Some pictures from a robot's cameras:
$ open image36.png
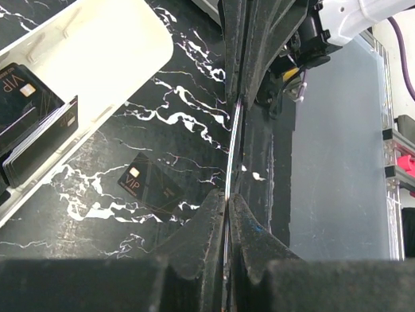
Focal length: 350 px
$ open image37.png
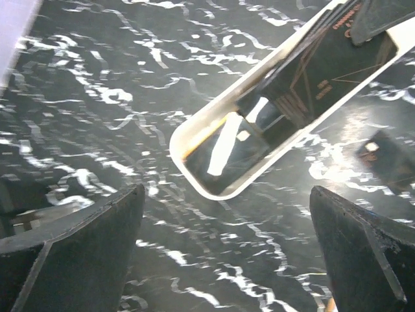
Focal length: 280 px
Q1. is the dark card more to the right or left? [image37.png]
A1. Right

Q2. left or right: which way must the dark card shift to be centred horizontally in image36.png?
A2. Right

